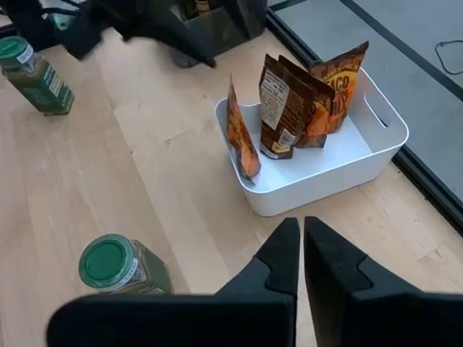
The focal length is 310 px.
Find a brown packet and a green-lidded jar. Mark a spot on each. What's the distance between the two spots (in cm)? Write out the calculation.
Brown packet: pixel (285, 95), depth ≈ 35.5 cm
Green-lidded jar: pixel (29, 71), depth ≈ 40.7 cm
Offset in the image plane ≈ 33.7 cm
Depth offset = 40.7 - 35.5 = 5.2 cm
Total distance = sqrt(offset in the image plane^2 + depth offset^2) = sqrt(33.7^2 + 5.2^2) = 34.1 cm
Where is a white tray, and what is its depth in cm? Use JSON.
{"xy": [343, 173], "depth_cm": 35.4}
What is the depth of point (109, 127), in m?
0.462
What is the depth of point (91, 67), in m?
0.530
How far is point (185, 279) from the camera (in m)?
0.349
